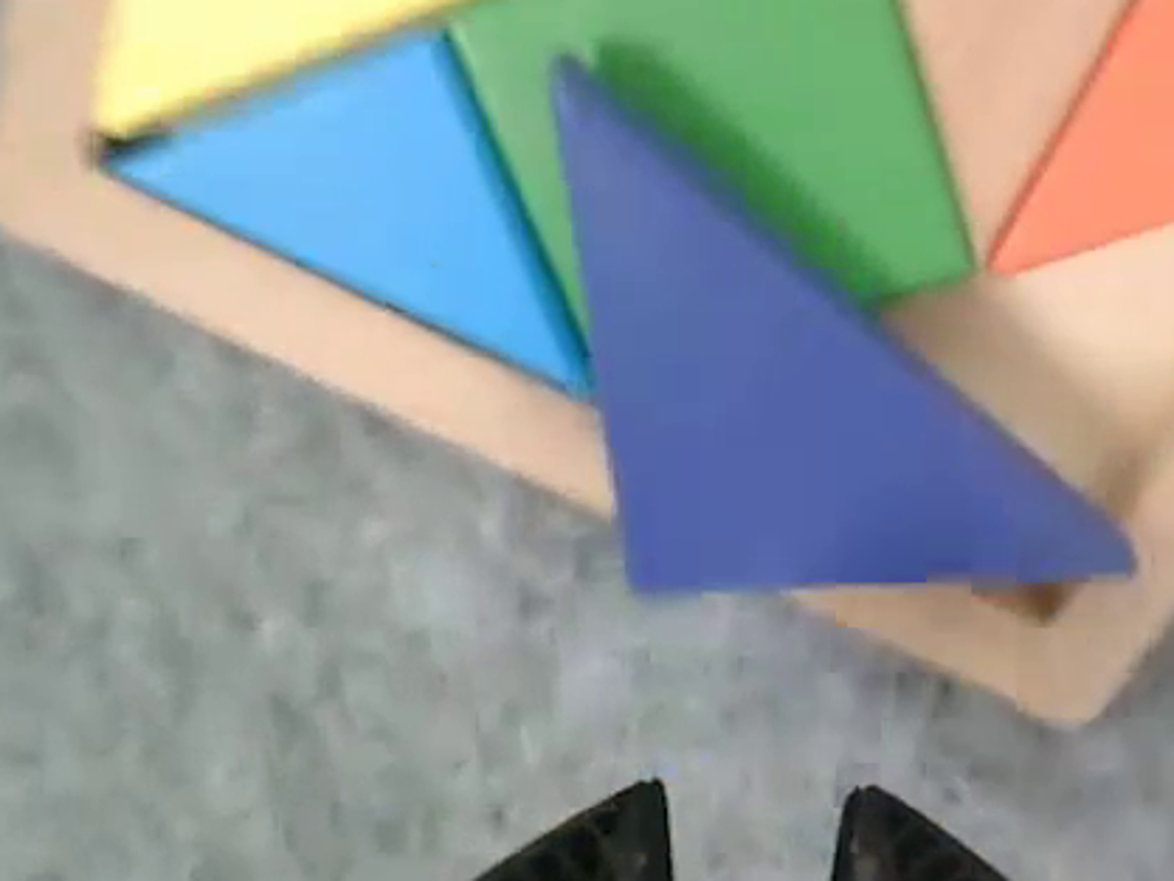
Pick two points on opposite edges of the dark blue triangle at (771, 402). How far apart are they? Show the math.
Physical size ≈ 3.3 cm
Opposite edges: (627, 570), (855, 305)
Size in pixels = √((855 − 627)² + (570 − 305)²) = 350 px
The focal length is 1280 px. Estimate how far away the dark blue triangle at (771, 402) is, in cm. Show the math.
Depth = focal length × physical size / size in pixels = 1280 × 3.3 / 350 = 12.1 cm
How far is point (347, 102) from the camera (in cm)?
11.2
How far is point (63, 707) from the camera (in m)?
0.161
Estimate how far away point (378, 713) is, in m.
0.158
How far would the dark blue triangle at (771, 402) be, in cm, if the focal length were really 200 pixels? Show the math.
Depth = focal length × physical size / size in pixels = 200 × 3.3 / 350 = 1.9 cm
